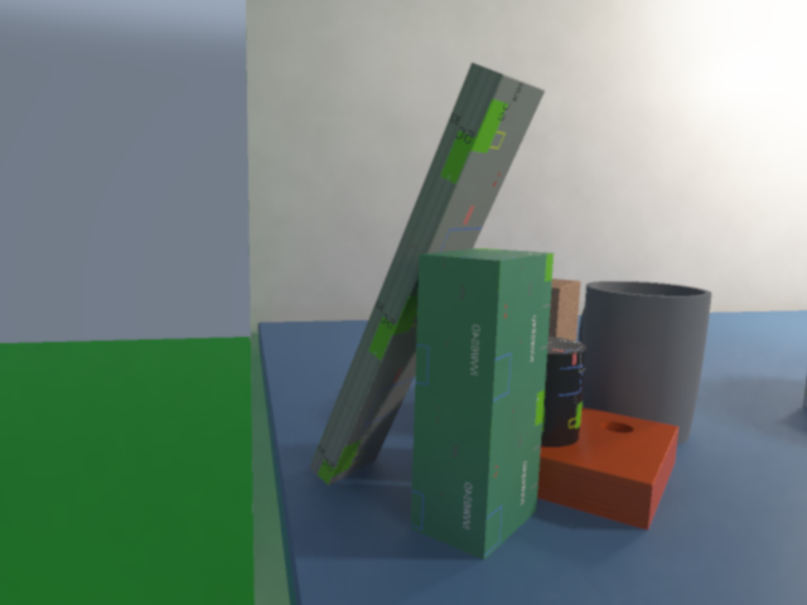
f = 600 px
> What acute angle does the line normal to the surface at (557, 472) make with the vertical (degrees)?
about 90°
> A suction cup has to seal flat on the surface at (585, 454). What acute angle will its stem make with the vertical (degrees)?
about 0°
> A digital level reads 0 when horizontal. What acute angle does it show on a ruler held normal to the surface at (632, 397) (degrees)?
about 3°
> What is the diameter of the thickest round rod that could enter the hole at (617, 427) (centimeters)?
about 1.9 cm
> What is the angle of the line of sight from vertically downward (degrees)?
about 81°
